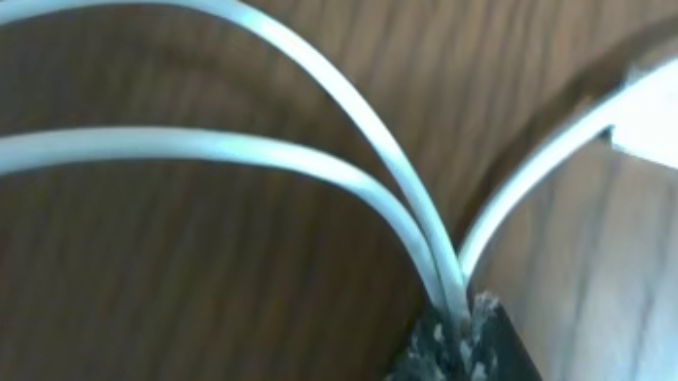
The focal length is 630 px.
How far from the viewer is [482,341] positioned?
3.42 inches

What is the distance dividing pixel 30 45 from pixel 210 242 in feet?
0.147

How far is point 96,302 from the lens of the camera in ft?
0.356

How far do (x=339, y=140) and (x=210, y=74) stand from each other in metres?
0.024

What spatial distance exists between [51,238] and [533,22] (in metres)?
0.085

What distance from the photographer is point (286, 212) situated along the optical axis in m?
0.105

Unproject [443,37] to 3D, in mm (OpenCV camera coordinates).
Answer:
(17, -25, 101)

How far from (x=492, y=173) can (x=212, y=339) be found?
52 millimetres

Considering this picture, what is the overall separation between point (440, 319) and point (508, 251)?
15mm

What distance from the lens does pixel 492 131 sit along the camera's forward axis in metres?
0.099

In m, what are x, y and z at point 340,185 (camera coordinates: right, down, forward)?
(0.001, -0.001, 0.103)

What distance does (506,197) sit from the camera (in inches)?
3.81

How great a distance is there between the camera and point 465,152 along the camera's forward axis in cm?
10.0

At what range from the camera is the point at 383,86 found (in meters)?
0.102

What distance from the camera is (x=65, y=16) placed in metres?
0.111

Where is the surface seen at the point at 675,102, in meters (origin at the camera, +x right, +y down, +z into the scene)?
(0.054, -0.014, 0.094)

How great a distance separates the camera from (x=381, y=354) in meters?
0.102

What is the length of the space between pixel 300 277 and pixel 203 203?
20mm
